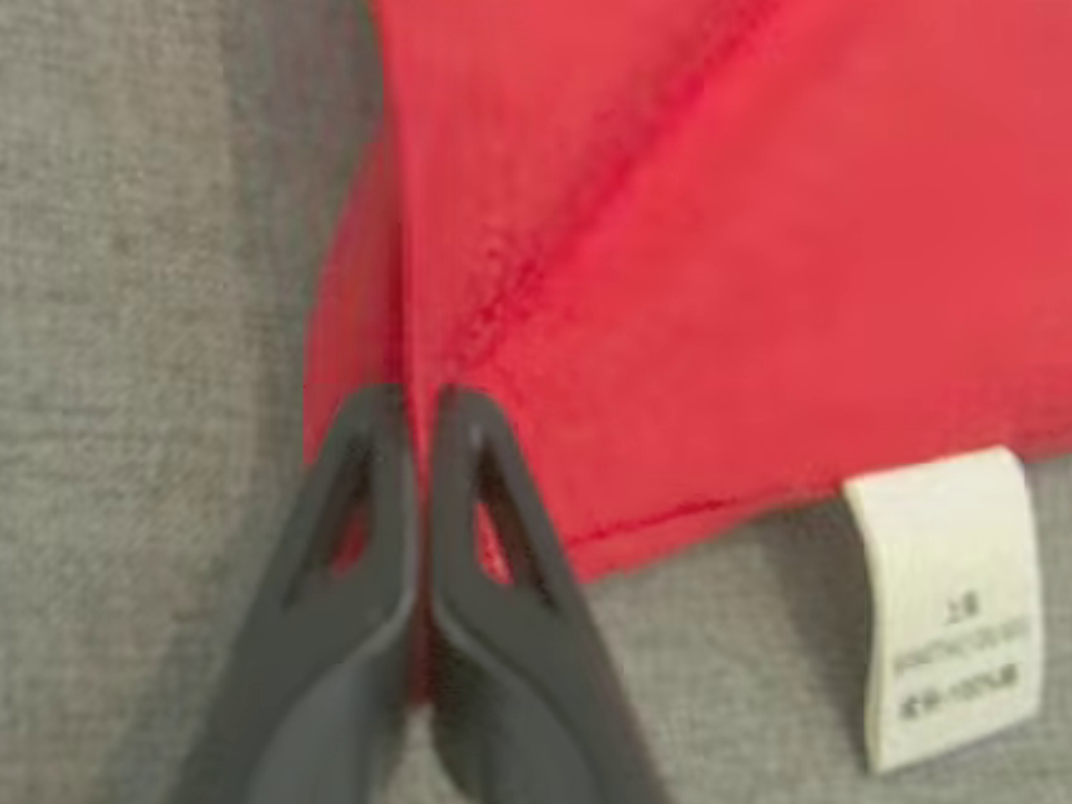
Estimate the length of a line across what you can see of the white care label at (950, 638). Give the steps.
Actual size: about 3.1 cm
Opposite edges: (936, 461), (959, 748)
Size in the image = sqrt((959 - 936)^2 + (748 - 461)^2) = 288 px
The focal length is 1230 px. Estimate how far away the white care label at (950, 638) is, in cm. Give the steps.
Depth = focal length * actual size / size in the image = 1230 * 3.1 / 288 = 13.2 cm
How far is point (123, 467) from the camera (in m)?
0.11
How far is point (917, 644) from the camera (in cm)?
12.8
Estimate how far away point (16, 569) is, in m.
0.10
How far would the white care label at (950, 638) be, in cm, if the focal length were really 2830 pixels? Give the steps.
Depth = focal length * actual size / size in the image = 2830 * 3.1 / 288 = 30.5 cm
